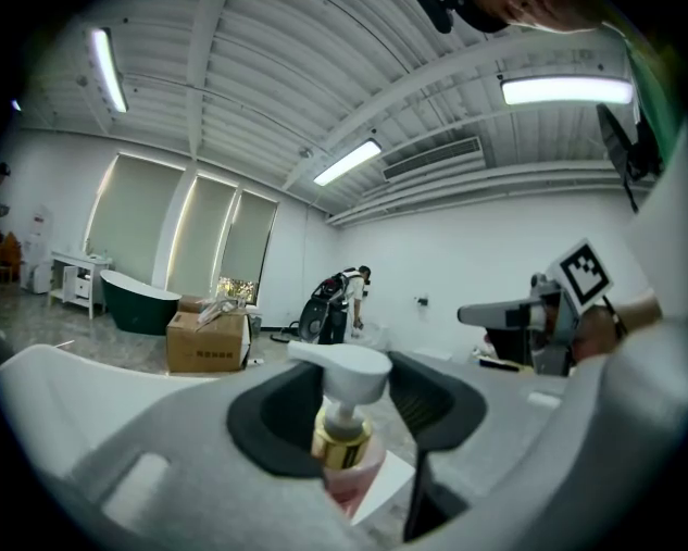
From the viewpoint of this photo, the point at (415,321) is 2.18 metres away.
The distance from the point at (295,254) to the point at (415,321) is 2.50 metres.
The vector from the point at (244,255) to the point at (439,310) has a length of 3.22 metres.
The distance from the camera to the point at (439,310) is 1.95 metres.
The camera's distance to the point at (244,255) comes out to 2.67 metres.
